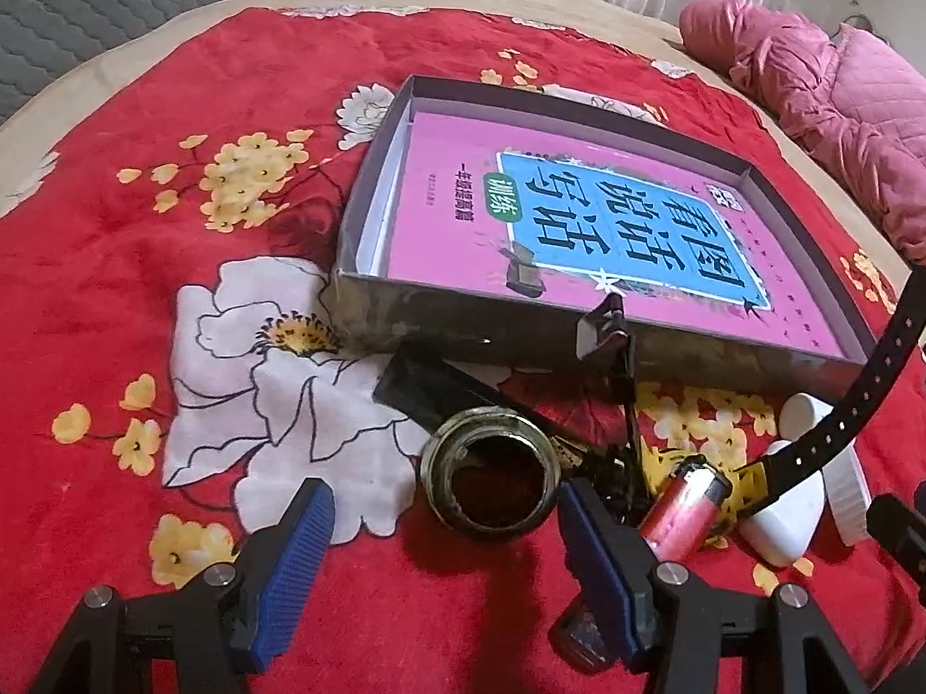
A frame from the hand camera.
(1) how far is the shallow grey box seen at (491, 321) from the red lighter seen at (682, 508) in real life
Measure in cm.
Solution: 9.2 centimeters
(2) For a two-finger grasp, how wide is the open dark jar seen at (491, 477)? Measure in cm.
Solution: 4.1 centimeters
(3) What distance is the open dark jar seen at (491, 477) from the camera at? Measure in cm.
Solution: 14.0 centimeters
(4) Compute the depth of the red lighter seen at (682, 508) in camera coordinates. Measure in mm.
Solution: 127 millimeters
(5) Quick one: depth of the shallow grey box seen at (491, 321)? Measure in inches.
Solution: 6.0 inches
